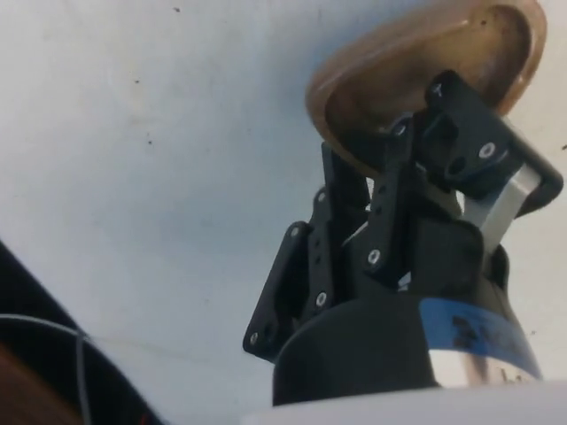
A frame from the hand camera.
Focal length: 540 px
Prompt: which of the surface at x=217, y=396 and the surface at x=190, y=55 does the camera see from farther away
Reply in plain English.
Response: I'd go with the surface at x=217, y=396.

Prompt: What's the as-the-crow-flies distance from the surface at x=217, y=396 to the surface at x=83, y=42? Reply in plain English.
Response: Straight line: 46.9 centimetres.

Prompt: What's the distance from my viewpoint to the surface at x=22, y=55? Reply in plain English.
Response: Depth: 29.8 centimetres.

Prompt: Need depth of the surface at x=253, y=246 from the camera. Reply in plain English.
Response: The camera is 40.3 centimetres from the surface at x=253, y=246.

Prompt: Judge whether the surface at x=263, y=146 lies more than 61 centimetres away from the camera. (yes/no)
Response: No.

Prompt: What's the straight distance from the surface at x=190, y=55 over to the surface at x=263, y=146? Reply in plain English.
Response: Roughly 6.9 centimetres in a straight line.

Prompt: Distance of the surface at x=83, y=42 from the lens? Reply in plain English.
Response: Its depth is about 28.6 centimetres.

